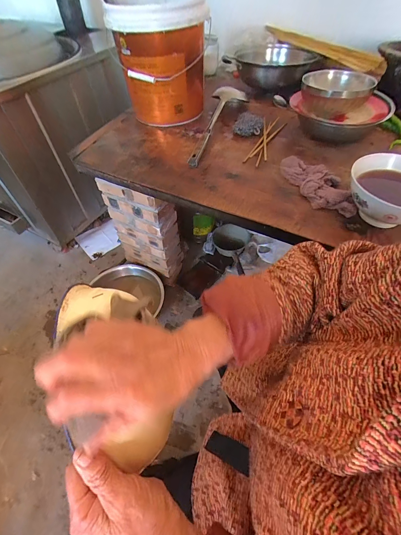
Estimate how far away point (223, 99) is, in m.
0.69
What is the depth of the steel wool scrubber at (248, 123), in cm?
74.5
